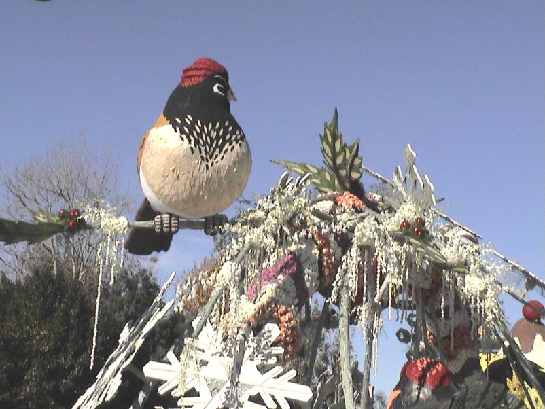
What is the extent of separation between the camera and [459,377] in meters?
4.92

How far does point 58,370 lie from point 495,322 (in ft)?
22.3

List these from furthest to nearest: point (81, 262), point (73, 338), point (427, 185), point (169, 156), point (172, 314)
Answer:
point (81, 262) → point (172, 314) → point (73, 338) → point (427, 185) → point (169, 156)

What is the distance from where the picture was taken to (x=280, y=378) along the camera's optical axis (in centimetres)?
400

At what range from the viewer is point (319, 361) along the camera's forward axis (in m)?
12.0

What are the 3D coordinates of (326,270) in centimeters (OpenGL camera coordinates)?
(39, -47, -459)

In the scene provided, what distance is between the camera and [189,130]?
3.85 m

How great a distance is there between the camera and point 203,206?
12.8 ft

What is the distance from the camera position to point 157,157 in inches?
152

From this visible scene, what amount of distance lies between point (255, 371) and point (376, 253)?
3.63 feet

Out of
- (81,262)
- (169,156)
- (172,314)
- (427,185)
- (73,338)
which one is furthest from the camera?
(81,262)

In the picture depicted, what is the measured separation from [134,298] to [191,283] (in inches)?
344

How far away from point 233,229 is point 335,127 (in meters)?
1.40

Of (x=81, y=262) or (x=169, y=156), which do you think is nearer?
(x=169, y=156)

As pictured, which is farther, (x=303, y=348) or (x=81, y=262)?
(x=81, y=262)

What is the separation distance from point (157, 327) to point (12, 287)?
101 inches

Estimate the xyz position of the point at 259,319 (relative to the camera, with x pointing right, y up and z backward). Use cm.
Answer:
(-8, -76, -424)

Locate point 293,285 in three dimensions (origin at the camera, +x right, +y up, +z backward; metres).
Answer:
(0.14, -0.55, -4.38)

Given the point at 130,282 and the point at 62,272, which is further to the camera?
the point at 130,282

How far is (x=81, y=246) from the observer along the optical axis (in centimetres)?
1391

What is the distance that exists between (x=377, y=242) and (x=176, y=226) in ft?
4.26

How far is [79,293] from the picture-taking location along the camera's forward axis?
10219 mm

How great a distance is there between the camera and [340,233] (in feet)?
15.5
